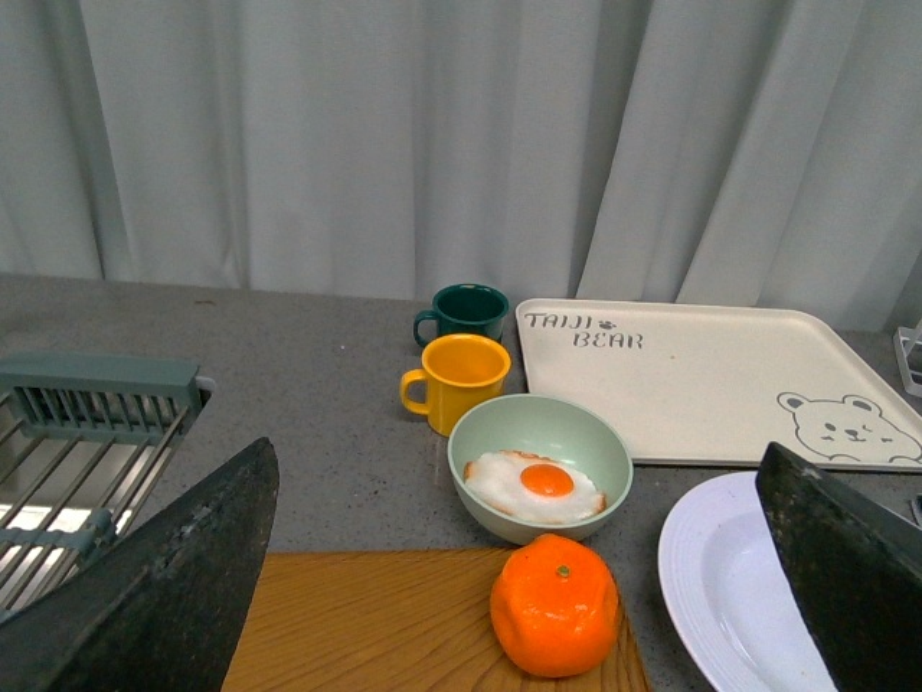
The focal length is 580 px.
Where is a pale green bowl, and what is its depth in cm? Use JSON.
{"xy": [536, 424], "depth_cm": 48.4}
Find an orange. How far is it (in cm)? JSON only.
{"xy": [555, 601], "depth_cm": 31.5}
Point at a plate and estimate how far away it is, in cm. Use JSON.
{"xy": [735, 613], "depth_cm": 38.3}
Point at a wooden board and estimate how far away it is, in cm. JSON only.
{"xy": [340, 620], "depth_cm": 35.4}
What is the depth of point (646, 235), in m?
0.66
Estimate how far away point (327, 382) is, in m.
0.58
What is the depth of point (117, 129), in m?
0.61
